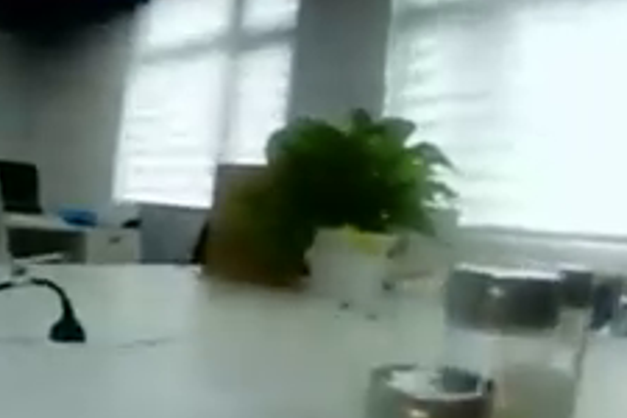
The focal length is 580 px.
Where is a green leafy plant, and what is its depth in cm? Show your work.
Pixel: (363, 174)
Endpoints: (240, 213), (442, 151)
Span in the image = √((442 − 240)² + (213 − 151)²) = 211 px
Physical span ≈ 43.4 cm
Distance = focal length × physical span ÷ span in the image = 580 × 43.4 ÷ 211 = 119.3 cm
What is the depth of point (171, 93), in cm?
412.8
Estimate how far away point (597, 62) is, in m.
2.356
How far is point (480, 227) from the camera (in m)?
2.635
